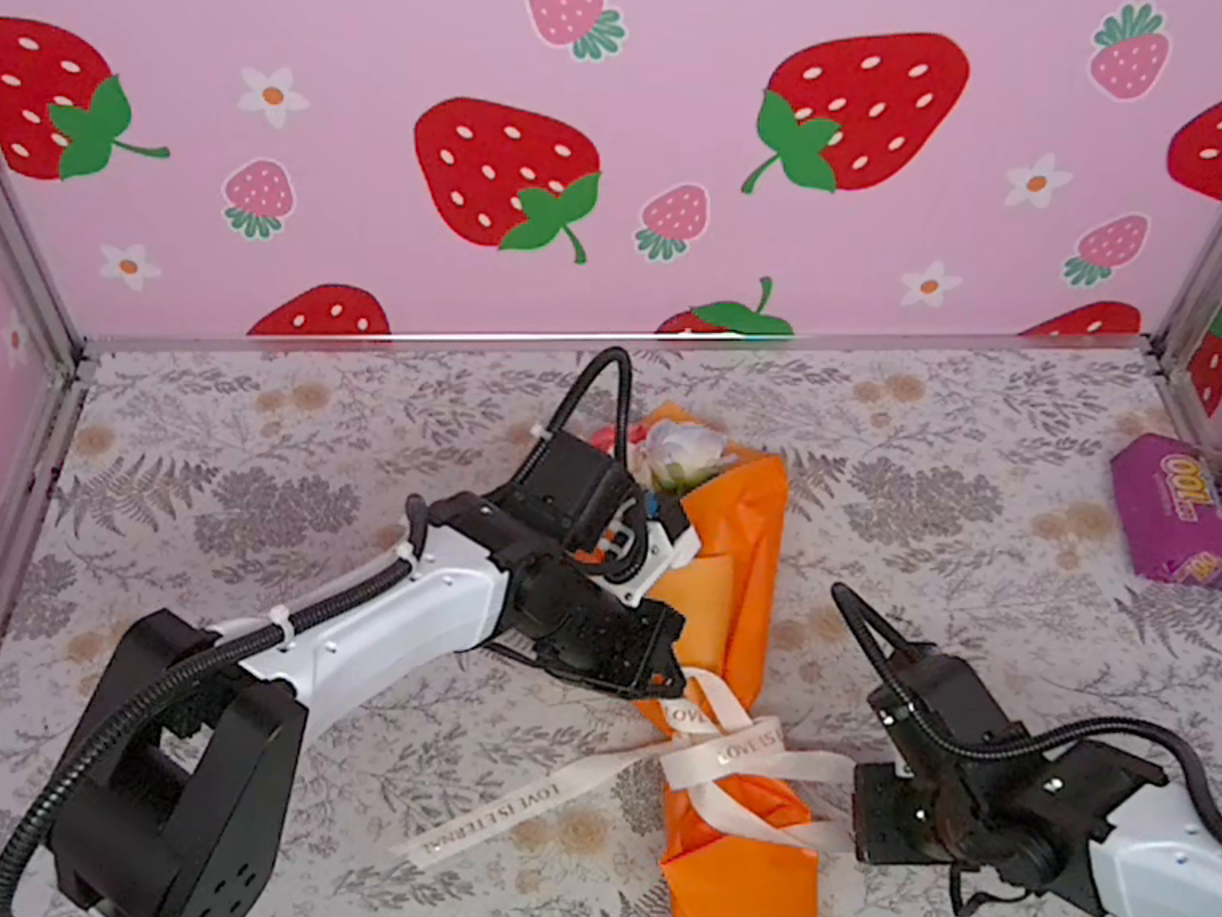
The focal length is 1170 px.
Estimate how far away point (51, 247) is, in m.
1.175
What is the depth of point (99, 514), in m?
1.106
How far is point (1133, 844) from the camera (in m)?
0.574
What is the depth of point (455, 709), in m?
0.972
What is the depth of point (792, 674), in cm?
99.0
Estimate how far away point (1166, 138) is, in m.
1.089
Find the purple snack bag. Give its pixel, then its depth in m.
(1219, 519), 1.021 m
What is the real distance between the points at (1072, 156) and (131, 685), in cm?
98.2
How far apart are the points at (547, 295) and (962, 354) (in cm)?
44.6
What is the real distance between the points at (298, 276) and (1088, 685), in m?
0.846
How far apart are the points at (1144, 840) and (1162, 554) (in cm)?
53.6
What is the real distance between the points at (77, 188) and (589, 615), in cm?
68.8
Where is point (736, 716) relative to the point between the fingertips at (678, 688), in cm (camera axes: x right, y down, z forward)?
4.3, 2.0, -0.2
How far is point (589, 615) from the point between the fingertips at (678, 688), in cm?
13.9
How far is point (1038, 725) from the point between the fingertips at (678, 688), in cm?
32.3
